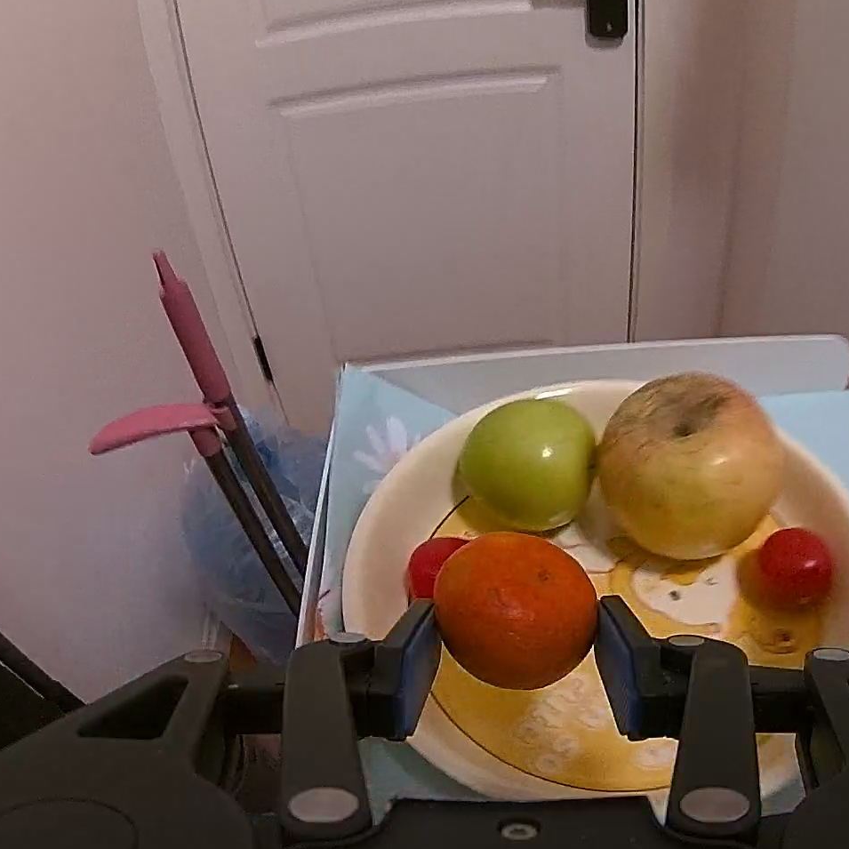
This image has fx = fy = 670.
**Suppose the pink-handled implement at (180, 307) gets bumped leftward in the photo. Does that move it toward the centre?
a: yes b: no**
b

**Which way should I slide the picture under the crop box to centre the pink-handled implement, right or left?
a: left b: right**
b

